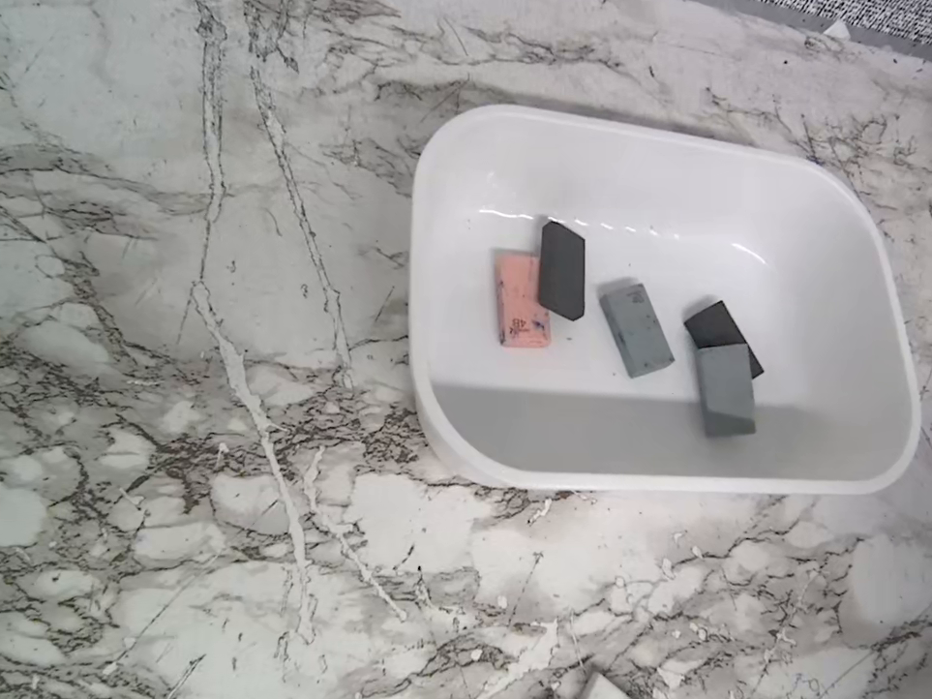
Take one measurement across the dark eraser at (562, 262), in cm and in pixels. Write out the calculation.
True span ≈ 4.5 cm
Opposite edges: (560, 315), (565, 225)
Apparent span = √((565 − 560)² + (315 − 225)²) = 90 px
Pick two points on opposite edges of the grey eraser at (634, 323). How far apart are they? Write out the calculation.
True span ≈ 4.3 cm
Opposite edges: (620, 287), (652, 370)
Apparent span = √((652 − 620)² + (370 − 287)²) = 89 px
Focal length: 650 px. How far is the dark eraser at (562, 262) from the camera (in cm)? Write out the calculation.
Depth = focal length × true span ÷ apparent span = 650 × 4.5 ÷ 90 = 32.5 cm
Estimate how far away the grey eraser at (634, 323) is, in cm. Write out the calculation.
Depth = focal length × true span ÷ apparent span = 650 × 4.3 ÷ 89 = 31.4 cm
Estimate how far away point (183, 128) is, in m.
0.311
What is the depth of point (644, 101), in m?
0.397
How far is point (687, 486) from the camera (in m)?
0.256
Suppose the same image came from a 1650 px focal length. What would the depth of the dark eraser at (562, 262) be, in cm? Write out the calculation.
Depth = focal length × true span ÷ apparent span = 1650 × 4.5 ÷ 90 = 82.5 cm
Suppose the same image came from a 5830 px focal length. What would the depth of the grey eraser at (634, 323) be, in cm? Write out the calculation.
Depth = focal length × true span ÷ apparent span = 5830 × 4.3 ÷ 89 = 281.7 cm
